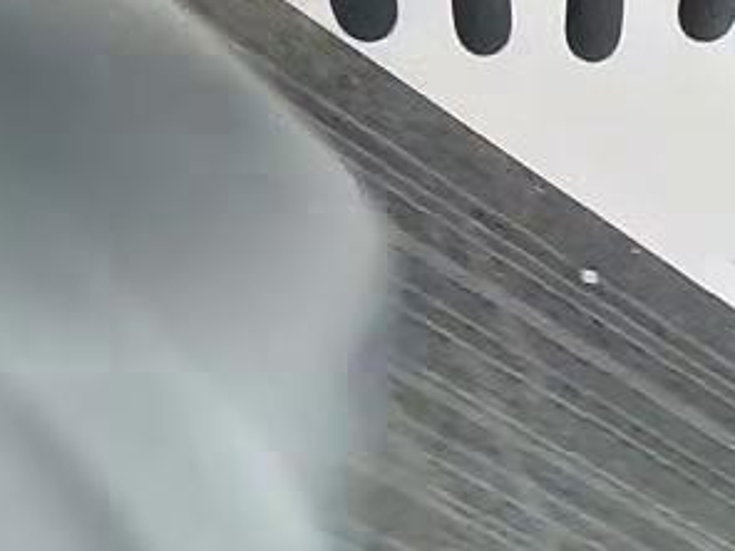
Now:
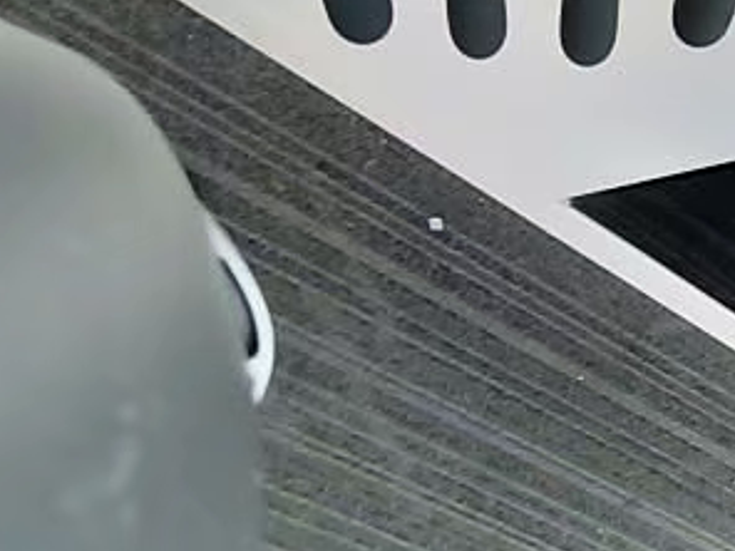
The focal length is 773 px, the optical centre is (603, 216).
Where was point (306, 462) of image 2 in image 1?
[456, 529]
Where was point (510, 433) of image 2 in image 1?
[663, 505]
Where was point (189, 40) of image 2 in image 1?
[353, 85]
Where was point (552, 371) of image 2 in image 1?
[708, 438]
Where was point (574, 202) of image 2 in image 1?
out of view
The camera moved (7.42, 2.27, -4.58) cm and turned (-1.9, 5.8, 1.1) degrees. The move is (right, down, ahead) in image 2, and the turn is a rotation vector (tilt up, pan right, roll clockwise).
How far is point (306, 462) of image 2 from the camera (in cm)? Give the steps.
Same point in image 1: (456, 529)
Lens distortion: small
With the camera's turn undone = (456, 529) rotated by (1.9, -5.8, -1.1) degrees = (381, 510)
Shift in x = 381 - 306 = 75 px
Pixels from centre = 381 - 603 = -222 px
Depth = (focal length * move right - pixels from centre * move ahead) / shift = (773 * 7.42 - (-222) * (-4.58)) / 75 = (5735.66 - 1016.76) / 75 = 4718.9 / 75 = 62.9 cm
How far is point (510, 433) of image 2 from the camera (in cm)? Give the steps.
Same point in image 1: (663, 505)
Lens distortion: small
With the camera's turn undone = (663, 505) rotated by (1.9, -5.8, -1.1) degrees = (590, 475)
Shift in x = 590 - 510 = 80 px
Pixels from centre = 590 - 603 = -13 px
Depth = (focal length * move right - pixels from centre * move ahead) / shift = (773 * 7.42 - (-13) * (-4.58)) / 80 = (5735.66 - 59.54) / 80 = 5676.12 / 80 = 71.0 cm
